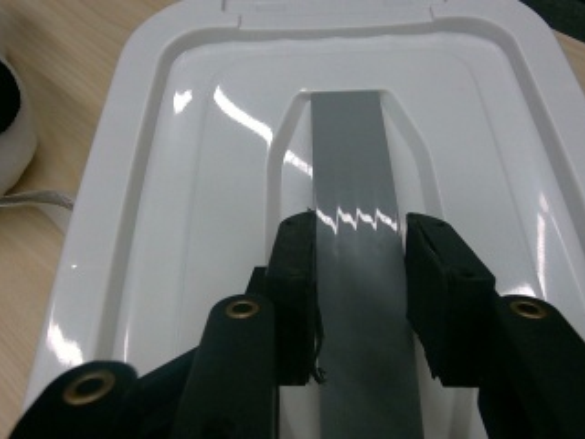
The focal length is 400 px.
Of point <302, 238> and the white lid at <167, 165>, the one farther from the camera is the white lid at <167, 165>.
Of point <457, 253> and point <244, 160>, the shallower in depth is point <457, 253>.
When point <439, 317> and point <253, 233> are compared by distance to the camera, the closer is point <439, 317>.
Point <19, 214> is at a depth of 28.9 centimeters.
